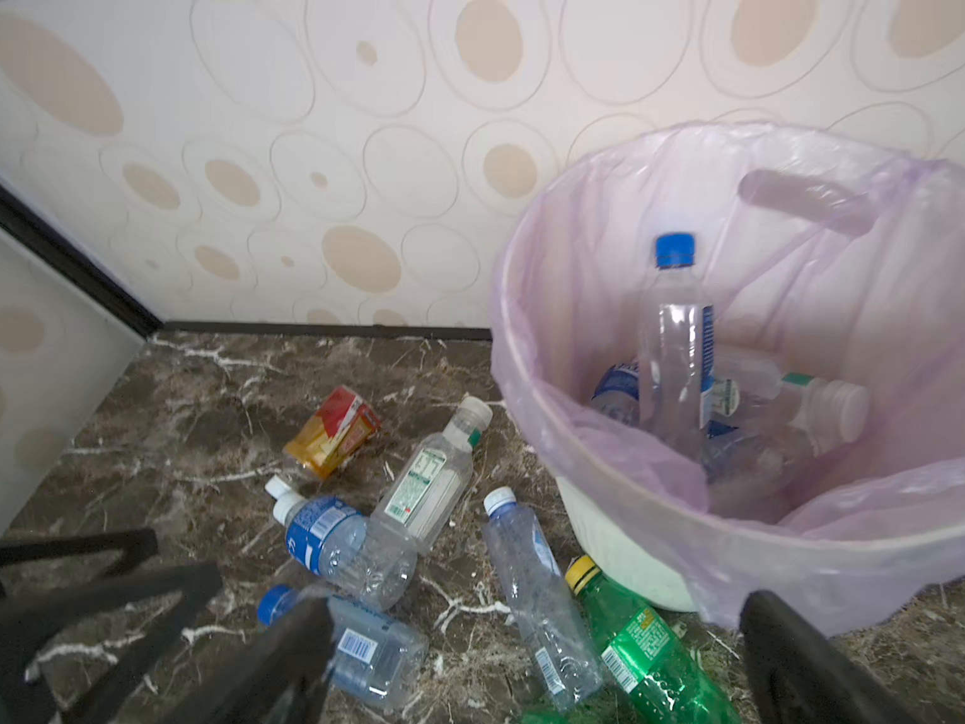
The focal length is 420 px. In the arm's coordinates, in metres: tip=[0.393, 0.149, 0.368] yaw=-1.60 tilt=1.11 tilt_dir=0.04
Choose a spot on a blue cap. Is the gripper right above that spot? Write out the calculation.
Blue cap: at (676, 251)
Spot straight below the gripper: (582, 686)
Gap right in the image ≈ 0.097 m
Gap up in the image ≈ 0.252 m
Image right, in the arm's axes = (cos(yaw), sin(yaw)) = (cos(-1.60), sin(-1.60)) = (-0.029, -1.000)
Image up, in the arm's axes = (-sin(yaw), cos(yaw)) = (1.000, -0.029)
Move = gap right × image right + gap up × image up = 0.097 × (-0.029, -1.000) + 0.252 × (1.000, -0.029) = (0.249, -0.104) m
New position = tip + move = (0.393, 0.149) + (0.249, -0.104) = (0.642, 0.045) m
Length of the move = √(0.249² + (-0.104)²) = 0.270 m
Lined up (within 0.02 m)? 0.270 ≥ 0.02, so no
